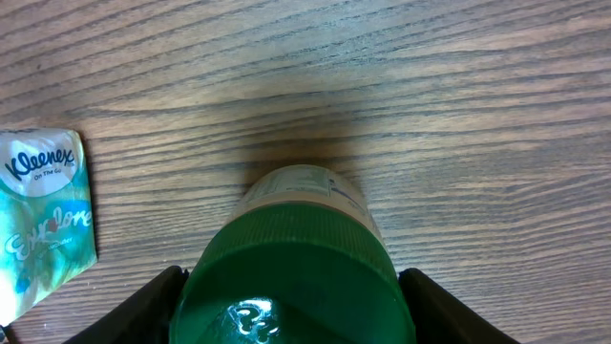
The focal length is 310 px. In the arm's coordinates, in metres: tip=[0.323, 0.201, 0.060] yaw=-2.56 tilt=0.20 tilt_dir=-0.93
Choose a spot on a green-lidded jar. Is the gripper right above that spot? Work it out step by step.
Green-lidded jar: at (291, 282)
Where the gripper would land: (302, 284)
Offset right in the picture ≈ -0.002 m
Offset up in the picture ≈ 0.015 m
Picture right, in the arm's axes = (cos(yaw), sin(yaw)) = (cos(-2.56), sin(-2.56)) = (-0.836, -0.549)
Picture up, in the arm's axes = (-sin(yaw), cos(yaw)) = (0.549, -0.836)
Move = offset right × picture right + offset up × picture up = -0.002 × (-0.836, -0.549) + 0.015 × (0.549, -0.836) = (0.010, -0.011) m
Target = tip + move = (0.323, 0.201) + (0.010, -0.011) = (0.333, 0.190) m
Length of the move = √(0.010² + (-0.011)²) = 0.015 m
Lined up (within 0.02 m)? 0.015 < 0.02, so yes
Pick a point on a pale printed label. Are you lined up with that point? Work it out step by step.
Pale printed label: at (300, 182)
Where the gripper would land: (302, 284)
Offset right in the picture ≈ -0.002 m
Offset up in the picture ≈ 0.025 m
Picture right, in the arm's axes = (cos(yaw), sin(yaw)) = (cos(-2.56), sin(-2.56)) = (-0.836, -0.549)
Picture up, in the arm's axes = (-sin(yaw), cos(yaw)) = (0.549, -0.836)
Move = offset right × picture right + offset up × picture up = -0.002 × (-0.836, -0.549) + 0.025 × (0.549, -0.836) = (0.015, -0.020) m
Target = tip + move = (0.323, 0.201) + (0.015, -0.020) = (0.338, 0.181) m
Length of the move = √(0.015² + (-0.020)²) = 0.025 m
Lined up (within 0.02 m)? 0.025 ≥ 0.02, so no
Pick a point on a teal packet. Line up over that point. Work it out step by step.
Teal packet: at (48, 248)
Where the gripper would land: (302, 284)
Offset right in the picture ≈ -0.115 m
Offset up in the picture ≈ -0.011 m, ignoring height (the point only appears above the landing spot because of the viewpoint)
Picture right, in the arm's axes = (cos(yaw), sin(yaw)) = (cos(-2.56), sin(-2.56)) = (-0.836, -0.549)
Picture up, in the arm's axes = (-sin(yaw), cos(yaw)) = (0.549, -0.836)
Move = offset right × picture right + offset up × picture up = -0.115 × (-0.836, -0.549) + (-0.011) × (0.549, -0.836) = (0.090, 0.072) m
Target = tip + move = (0.323, 0.201) + (0.090, 0.072) = (0.413, 0.273) m
Length of the move = √(0.090² + 0.072²) = 0.115 m
Lined up to begin with (within 0.02 m)? 0.115 ≥ 0.02, so no
